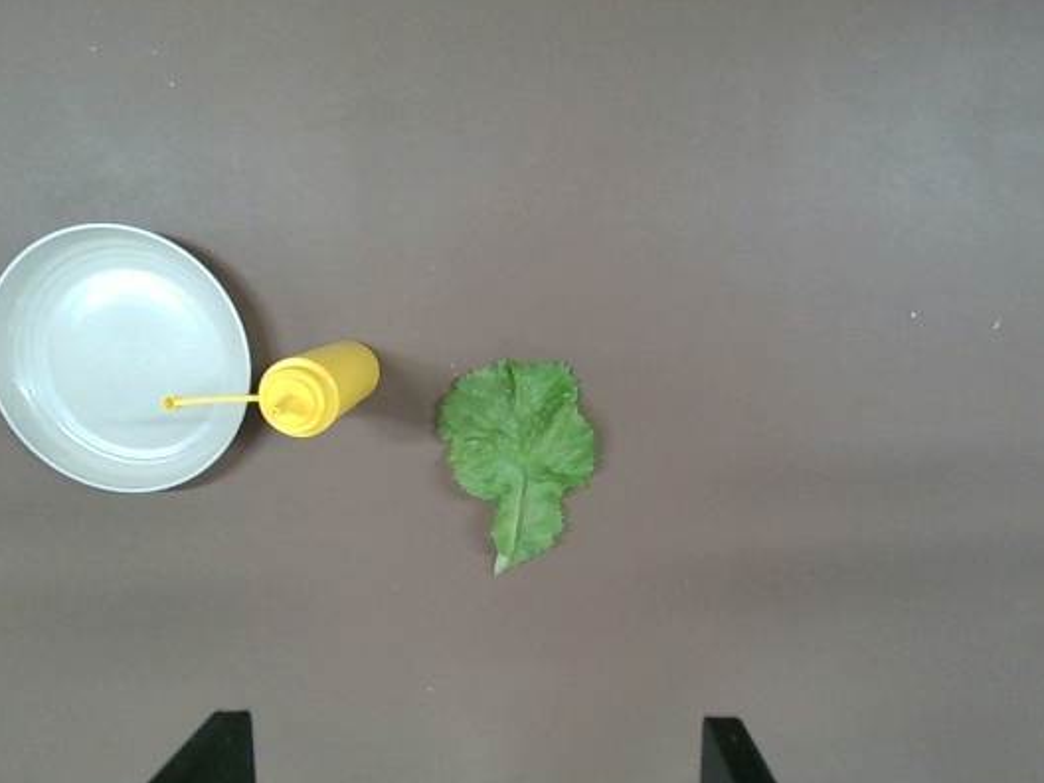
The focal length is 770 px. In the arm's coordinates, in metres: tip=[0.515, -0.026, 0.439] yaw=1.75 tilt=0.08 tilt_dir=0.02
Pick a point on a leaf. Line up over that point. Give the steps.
Leaf: at (515, 432)
Spot straight below the gripper: (521, 428)
Error right in the picture ≈ -0.005 m
Error up in the picture ≈ -0.002 m
Picture right, in the arm's axes = (cos(yaw), sin(yaw)) = (cos(1.75), sin(1.75)) = (-0.178, 0.984)
Picture up, in the arm's axes = (-sin(yaw), cos(yaw)) = (-0.984, -0.178)
Move = error right × picture right + error up × picture up = -0.005 × (-0.178, 0.984) + (-0.002) × (-0.984, -0.178) = (0.003, -0.005) m
New position = tip + move = (0.515, -0.026) + (0.003, -0.005) = (0.518, -0.031) m
Distance to move = √(0.003² + (-0.005)²) = 0.006 m
Already lined up (within 0.02 m)? 0.006 < 0.02, so yes
